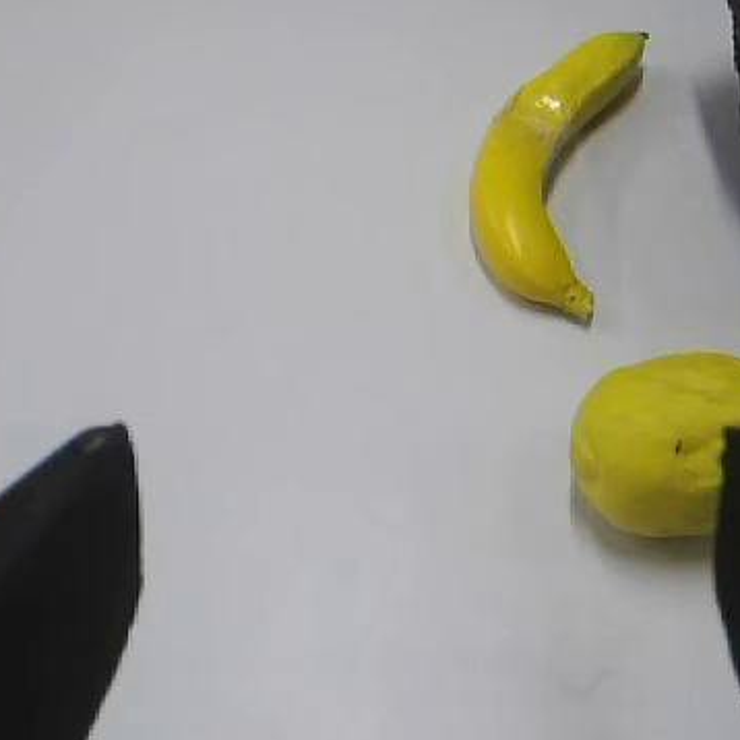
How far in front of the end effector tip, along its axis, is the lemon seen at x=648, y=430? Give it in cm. 20
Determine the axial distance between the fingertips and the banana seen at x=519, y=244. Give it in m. 0.32
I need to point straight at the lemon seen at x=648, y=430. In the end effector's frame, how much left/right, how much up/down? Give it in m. 0.08 to the right; 0.11 down
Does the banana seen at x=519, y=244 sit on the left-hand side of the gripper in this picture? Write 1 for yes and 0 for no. 0
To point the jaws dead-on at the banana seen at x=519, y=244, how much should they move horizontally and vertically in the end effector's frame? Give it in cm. 4 to the right; 9 down
